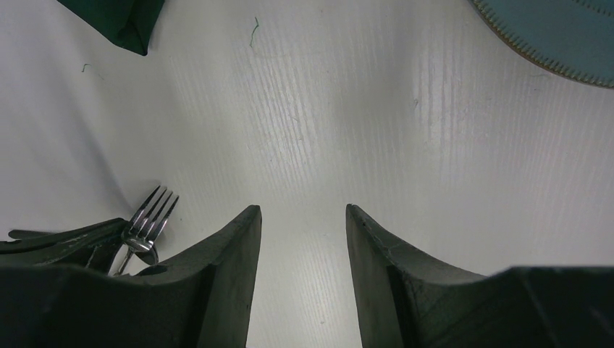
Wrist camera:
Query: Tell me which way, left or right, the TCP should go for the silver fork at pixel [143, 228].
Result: Left, as far as I can tell.
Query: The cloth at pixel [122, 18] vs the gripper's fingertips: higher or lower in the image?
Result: In the image, the cloth at pixel [122, 18] appears higher than the gripper's fingertips.
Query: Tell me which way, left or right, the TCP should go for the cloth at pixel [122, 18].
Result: Left, as far as I can tell.
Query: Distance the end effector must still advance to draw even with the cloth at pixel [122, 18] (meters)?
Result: About 0.093 m, forward only.
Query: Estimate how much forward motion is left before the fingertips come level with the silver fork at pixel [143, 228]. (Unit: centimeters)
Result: It's 5.3 cm.
